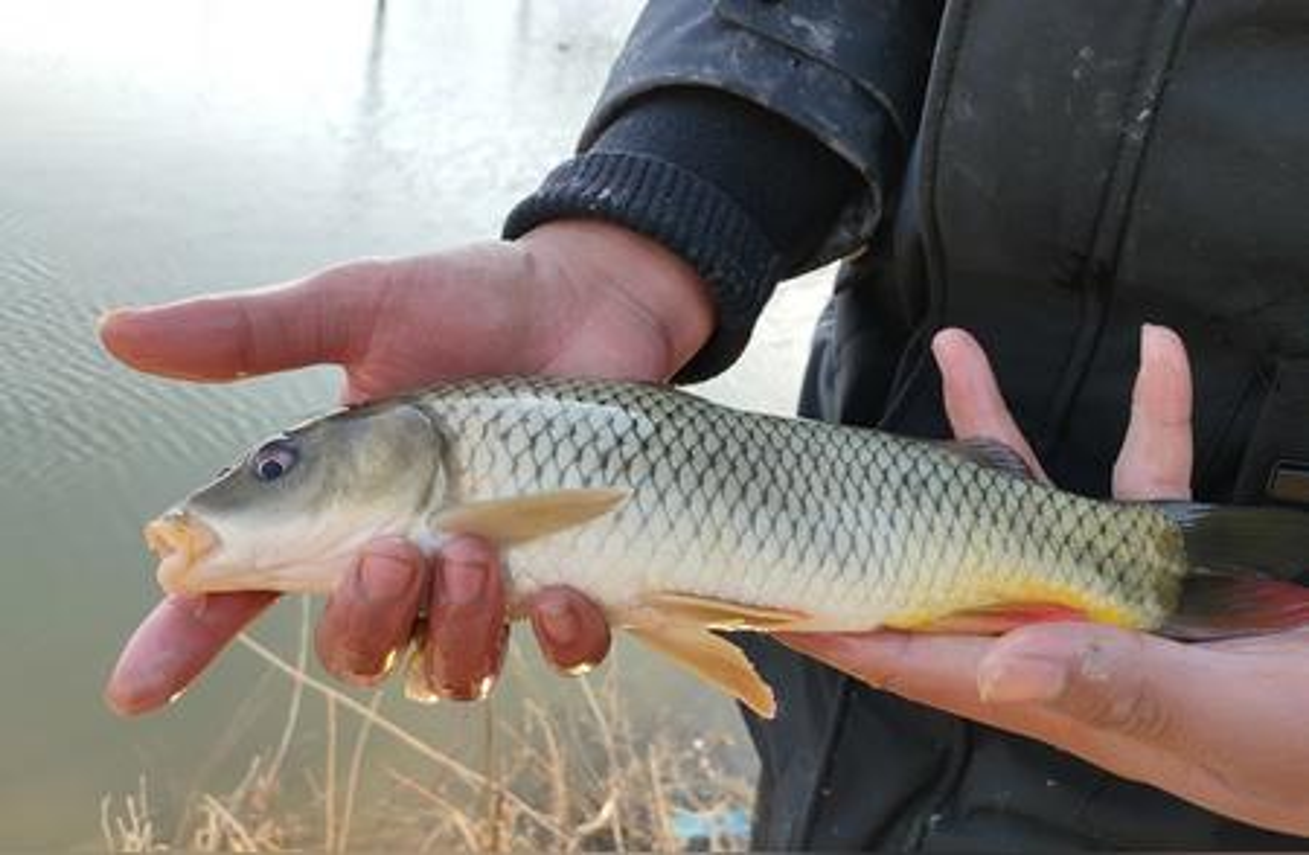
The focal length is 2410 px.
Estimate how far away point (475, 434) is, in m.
0.636
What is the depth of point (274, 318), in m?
0.629
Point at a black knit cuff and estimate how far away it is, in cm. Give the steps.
Pixel: (676, 231)
Opposite edges: (565, 164), (766, 300)
Size in the image = √((766 − 565)² + (300 − 164)²) = 243 px
Real size ≈ 7.0 cm
Distance = focal length × real size / size in the image = 2410 × 7.0 / 243 = 69.4 cm
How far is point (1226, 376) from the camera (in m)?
0.675
